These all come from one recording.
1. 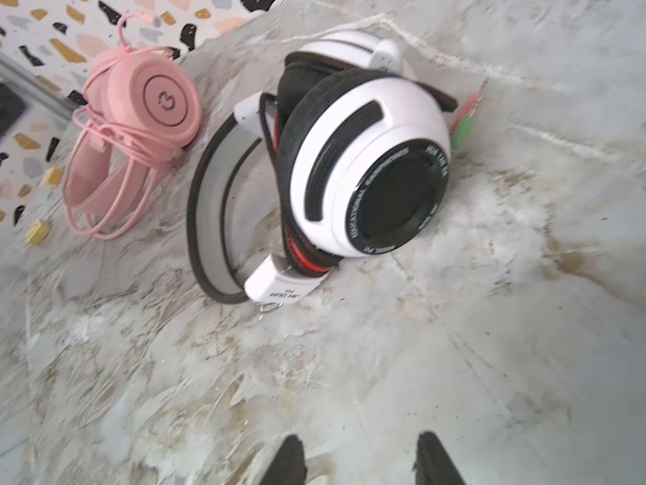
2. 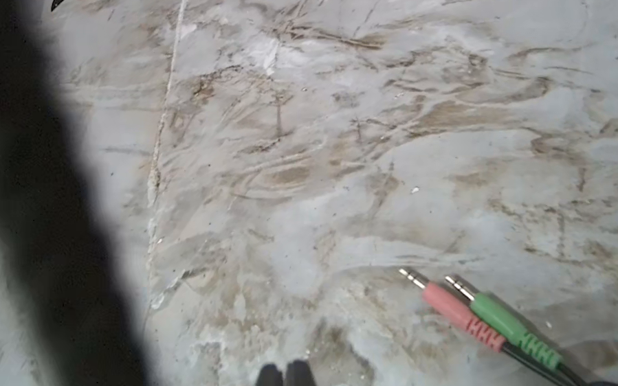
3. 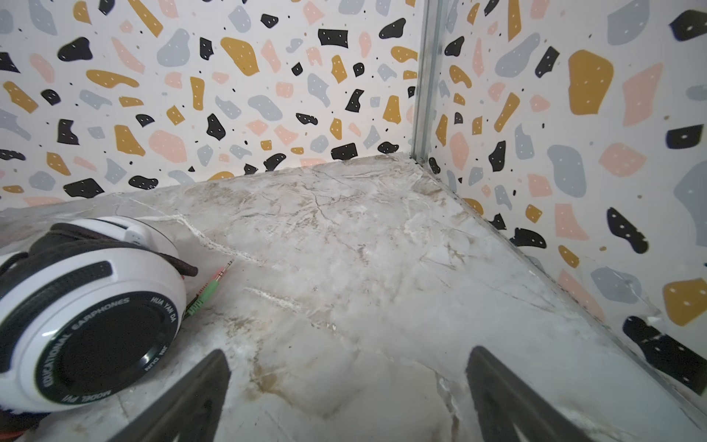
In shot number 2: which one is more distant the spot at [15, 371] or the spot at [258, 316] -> The spot at [15, 371], by depth.
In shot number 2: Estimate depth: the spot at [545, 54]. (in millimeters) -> It's about 240 mm away.
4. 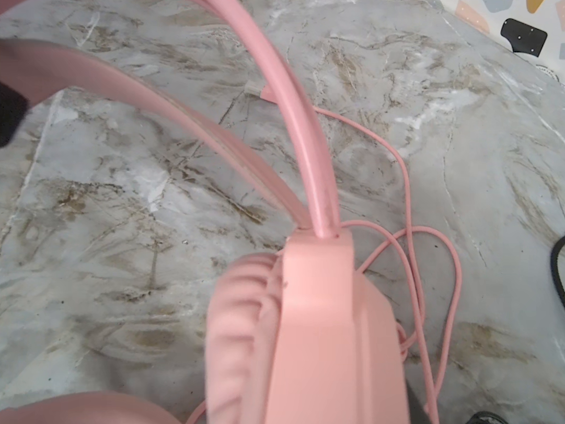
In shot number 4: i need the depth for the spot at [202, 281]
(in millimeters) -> The depth is 251 mm.
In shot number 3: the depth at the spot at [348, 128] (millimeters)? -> I'd say 517 mm.
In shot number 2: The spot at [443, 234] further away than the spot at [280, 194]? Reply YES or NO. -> NO
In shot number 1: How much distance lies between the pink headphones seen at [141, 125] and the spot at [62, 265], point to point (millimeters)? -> Straight line: 238 mm.
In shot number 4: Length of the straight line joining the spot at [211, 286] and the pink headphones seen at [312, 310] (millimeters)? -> Somewhere around 183 mm.
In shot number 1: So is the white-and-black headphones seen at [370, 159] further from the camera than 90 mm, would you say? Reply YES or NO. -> YES
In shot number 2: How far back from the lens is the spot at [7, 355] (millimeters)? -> About 292 mm.
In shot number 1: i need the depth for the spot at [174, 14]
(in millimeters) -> Its depth is about 593 mm.
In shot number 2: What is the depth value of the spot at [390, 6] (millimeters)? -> The spot at [390, 6] sits about 302 mm away.
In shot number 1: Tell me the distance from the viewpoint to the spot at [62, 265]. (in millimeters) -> The spot at [62, 265] sits about 523 mm away.
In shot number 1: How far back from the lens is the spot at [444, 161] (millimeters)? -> I'd estimate 187 mm.
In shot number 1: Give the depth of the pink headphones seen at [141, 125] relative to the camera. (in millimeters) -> Around 410 mm.
